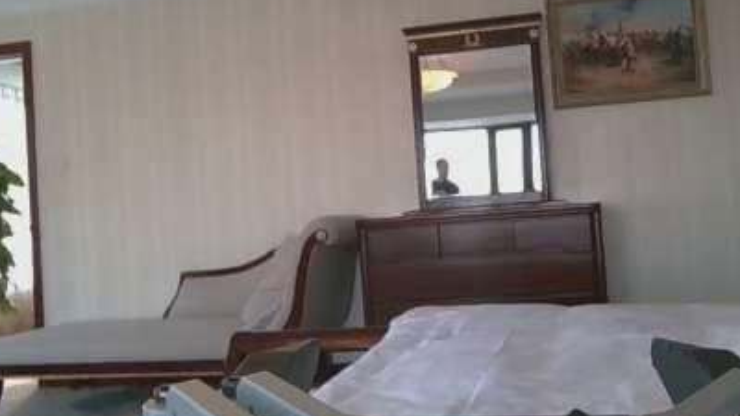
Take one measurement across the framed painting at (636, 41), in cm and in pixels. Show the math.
True size ≈ 77.2 cm
Endpoints: (551, 50), (705, 35)
Size in pixels = √((705 − 551)² + (50 − 35)²) = 155 px
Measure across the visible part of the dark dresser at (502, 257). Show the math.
True size ≈ 112.0 cm
Endpoints: (360, 272), (602, 247)
Size in pixels = √((602 − 360)² + (272 − 247)²) = 243 px
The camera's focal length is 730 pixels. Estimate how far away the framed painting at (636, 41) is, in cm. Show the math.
Distance = focal length × true size / size in pixels = 730 × 77.2 / 155 = 363.6 cm
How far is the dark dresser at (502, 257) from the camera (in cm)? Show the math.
Distance = focal length × true size / size in pixels = 730 × 112.0 / 243 = 336.5 cm
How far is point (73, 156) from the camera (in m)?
4.21
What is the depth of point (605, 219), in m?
3.71
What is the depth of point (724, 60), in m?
3.63
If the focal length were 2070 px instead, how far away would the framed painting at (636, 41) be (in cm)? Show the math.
Distance = focal length × true size / size in pixels = 2070 × 77.2 / 155 = 1031.0 cm
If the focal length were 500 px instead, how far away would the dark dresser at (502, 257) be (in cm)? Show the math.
Distance = focal length × true size / size in pixels = 500 × 112.0 / 243 = 230.5 cm
